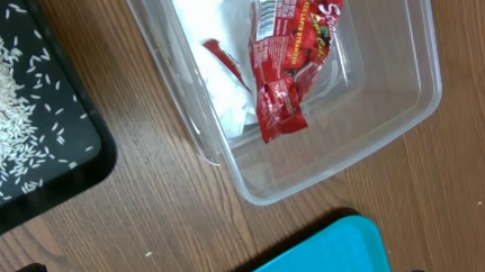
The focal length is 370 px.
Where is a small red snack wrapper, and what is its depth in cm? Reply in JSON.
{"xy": [297, 12], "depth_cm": 26.7}
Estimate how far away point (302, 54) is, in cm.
28.7
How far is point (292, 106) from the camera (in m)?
0.303
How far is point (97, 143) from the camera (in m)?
0.300
